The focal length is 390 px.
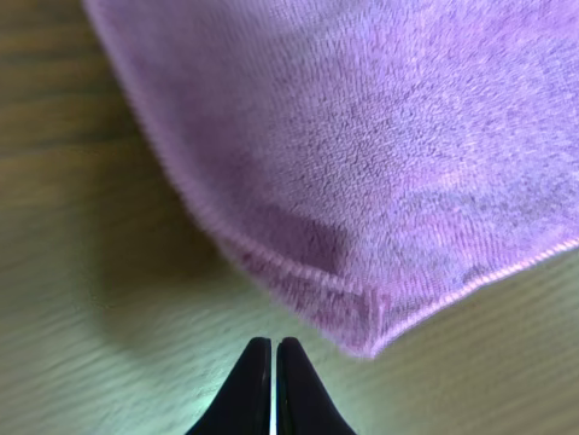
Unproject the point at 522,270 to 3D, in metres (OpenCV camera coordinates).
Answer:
(0.091, 0.021, 0.156)

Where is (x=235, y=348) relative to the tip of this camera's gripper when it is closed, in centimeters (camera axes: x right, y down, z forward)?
(-1.3, 1.0, 3.6)

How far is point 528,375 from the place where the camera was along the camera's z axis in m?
0.16

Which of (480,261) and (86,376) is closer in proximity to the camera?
(86,376)

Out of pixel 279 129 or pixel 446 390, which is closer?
pixel 279 129

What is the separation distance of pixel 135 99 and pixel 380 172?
81 mm

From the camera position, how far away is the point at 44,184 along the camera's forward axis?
0.379 ft

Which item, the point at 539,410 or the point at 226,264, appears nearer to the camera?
the point at 226,264

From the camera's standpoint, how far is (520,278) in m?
0.16

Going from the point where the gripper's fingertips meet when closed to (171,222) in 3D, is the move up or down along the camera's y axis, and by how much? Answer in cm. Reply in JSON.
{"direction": "up", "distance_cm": 3.2}

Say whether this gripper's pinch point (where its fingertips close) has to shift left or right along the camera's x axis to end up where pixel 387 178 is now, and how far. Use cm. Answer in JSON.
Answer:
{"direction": "right", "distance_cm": 3.8}

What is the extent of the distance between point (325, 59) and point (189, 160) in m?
0.05

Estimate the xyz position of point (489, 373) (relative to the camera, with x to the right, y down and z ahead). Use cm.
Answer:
(7.7, 6.1, 15.5)

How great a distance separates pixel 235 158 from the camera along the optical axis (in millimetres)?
124

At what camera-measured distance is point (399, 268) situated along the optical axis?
0.14 meters

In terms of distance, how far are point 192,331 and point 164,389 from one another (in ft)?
0.07

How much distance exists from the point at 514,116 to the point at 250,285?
0.374ft

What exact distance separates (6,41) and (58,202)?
0.05 meters

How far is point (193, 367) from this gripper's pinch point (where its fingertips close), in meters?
0.05

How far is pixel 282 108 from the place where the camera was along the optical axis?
126mm

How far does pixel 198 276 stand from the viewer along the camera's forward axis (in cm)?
12.8

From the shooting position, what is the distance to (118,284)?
12.2 centimetres

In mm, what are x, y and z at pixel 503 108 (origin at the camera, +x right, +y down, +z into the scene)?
(77, -40, 145)

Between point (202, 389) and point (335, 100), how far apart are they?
105mm

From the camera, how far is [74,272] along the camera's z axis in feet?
0.39
